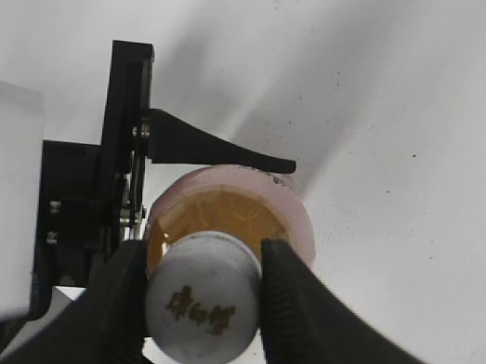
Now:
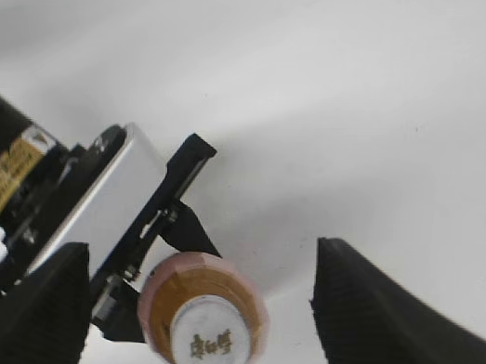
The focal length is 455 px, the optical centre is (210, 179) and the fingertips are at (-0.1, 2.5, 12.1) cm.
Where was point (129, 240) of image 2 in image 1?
[106, 191]
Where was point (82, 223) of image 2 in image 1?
out of view
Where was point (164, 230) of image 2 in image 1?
[143, 150]
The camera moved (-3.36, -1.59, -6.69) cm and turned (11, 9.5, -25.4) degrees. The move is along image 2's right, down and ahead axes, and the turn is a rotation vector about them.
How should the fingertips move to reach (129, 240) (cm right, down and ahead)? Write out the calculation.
Match in image 1: (106, 191)
Lens distortion: small
Corrected for the turn = (106, 191) rotated by (-11, -9.5, 25.4) degrees = (8, 213)
Disparity in x = 8 − 129 = -121 px
Pixels from centre = 8 − 210 = -202 px
Depth = (focal length × move right − pixels from centre × move ahead) / disparity = (455 × (-3.36) − (-202) × (-6.69)) / (-121) = (-1528.8 − 1351.38) / (-121) = -2880.18 / (-121) = 23.8 cm
Right of the camera = (x − centre x) × depth / focal length = (129 − 210) × 23.8 / 455 = -4.2 cm
Down from the camera = (y − centre y) × depth / focal length = (240 − 179) × 23.8 / 455 = 3.2 cm
From the fingertips = (right, down, depth) − fingertips = (-4.2, 3.2, 23.8) − (-0.1, 2.5, 12.1) = (-4.1, 0.7, 11.7) cm
Between the fingers? no
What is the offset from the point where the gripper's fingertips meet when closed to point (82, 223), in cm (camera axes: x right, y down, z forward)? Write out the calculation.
Match in image 1: out of view, so can't triangulate
Estimated depth ≈ 18.5 cm
Right of the camera = (x − centre x) × depth / focal length = (82 − 210) × 18.5 / 455 = -5.2 cm
Down from the camera = (y − centre y) × depth / focal length = (223 − 179) × 18.5 / 455 = 1.8 cm
From the fingertips = (right, down, depth) − fingertips = (-5.2, 1.8, 18.5) − (-0.1, 2.5, 12.1) = (-5.1, -0.7, 6.4) cm
Between the fingers? no
